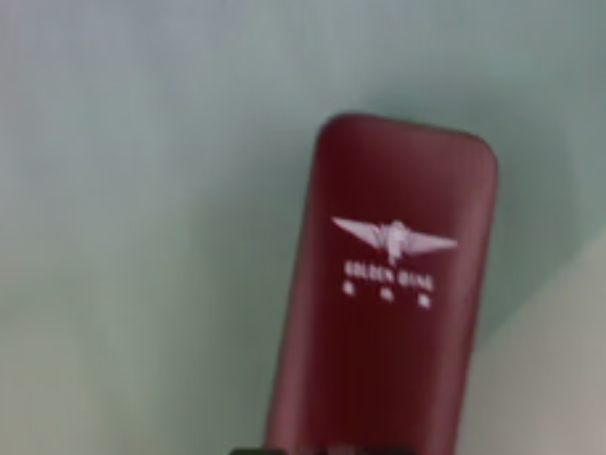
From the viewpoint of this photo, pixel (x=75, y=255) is 0.332 meters away.
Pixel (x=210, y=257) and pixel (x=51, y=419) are 0.063 meters apart.
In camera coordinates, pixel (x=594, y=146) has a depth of 0.330 meters.
